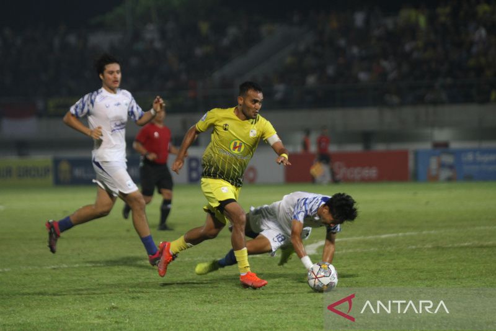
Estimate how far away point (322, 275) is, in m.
13.758
